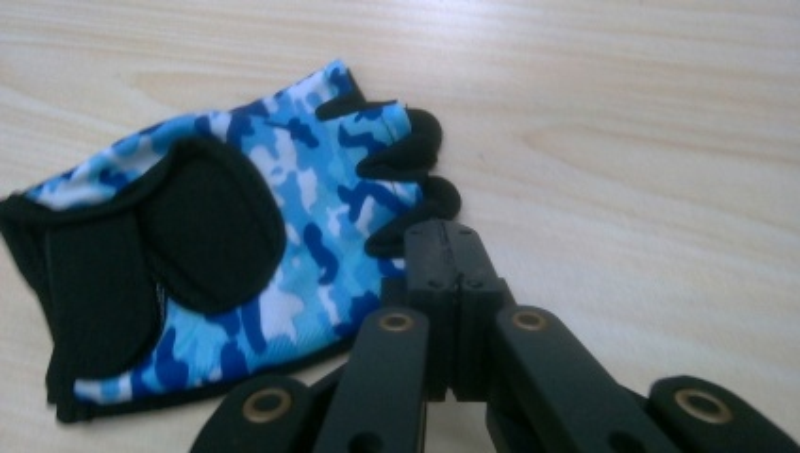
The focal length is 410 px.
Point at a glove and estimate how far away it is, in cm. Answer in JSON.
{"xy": [206, 248], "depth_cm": 11.5}
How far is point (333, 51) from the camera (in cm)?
15.7
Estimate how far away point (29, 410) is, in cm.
11.2
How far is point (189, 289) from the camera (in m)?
0.11
